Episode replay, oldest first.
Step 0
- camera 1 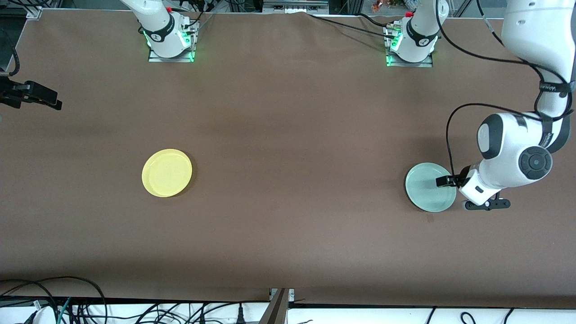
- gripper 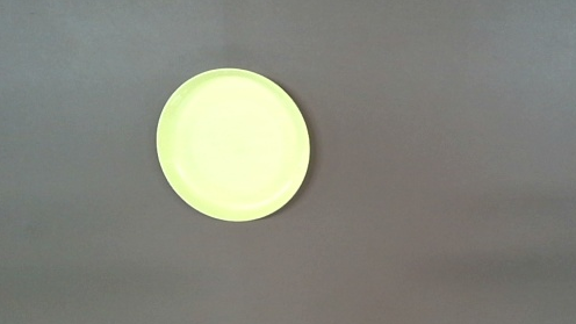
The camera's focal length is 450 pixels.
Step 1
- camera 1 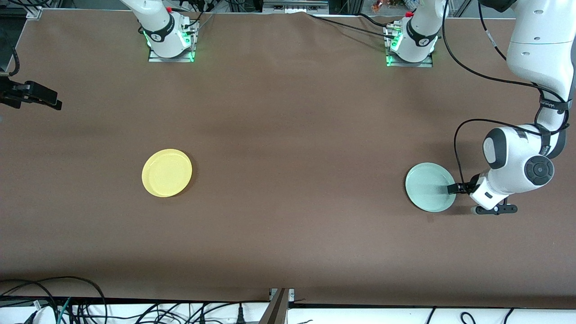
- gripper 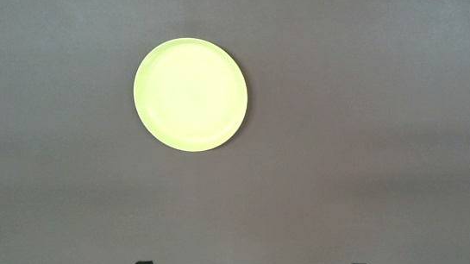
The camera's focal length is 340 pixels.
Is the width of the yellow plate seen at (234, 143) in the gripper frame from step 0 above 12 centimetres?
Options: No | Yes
Yes
